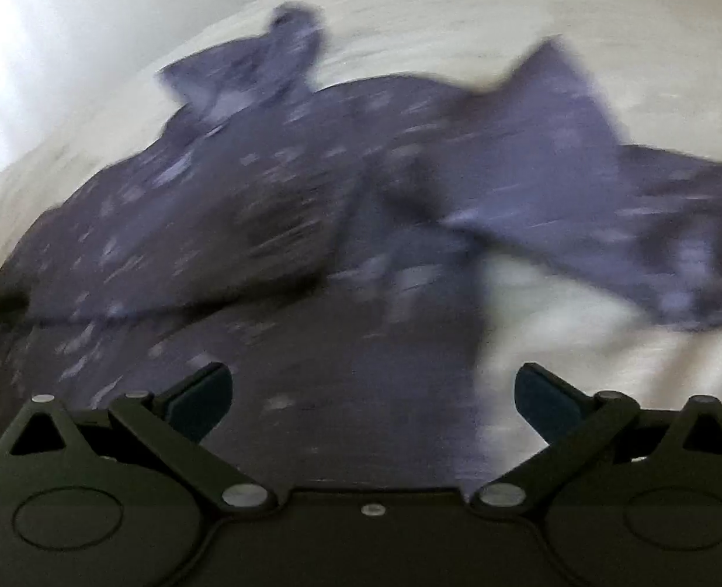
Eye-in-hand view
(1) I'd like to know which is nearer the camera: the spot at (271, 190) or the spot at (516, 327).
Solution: The spot at (516, 327)
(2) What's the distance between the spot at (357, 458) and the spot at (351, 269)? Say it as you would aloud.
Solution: Four inches
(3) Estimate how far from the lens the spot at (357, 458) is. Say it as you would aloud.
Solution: Six inches
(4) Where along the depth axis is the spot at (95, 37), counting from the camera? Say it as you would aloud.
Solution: Forty-four inches
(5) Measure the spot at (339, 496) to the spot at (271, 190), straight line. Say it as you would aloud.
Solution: Ten inches
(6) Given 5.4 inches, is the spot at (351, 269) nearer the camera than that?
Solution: No
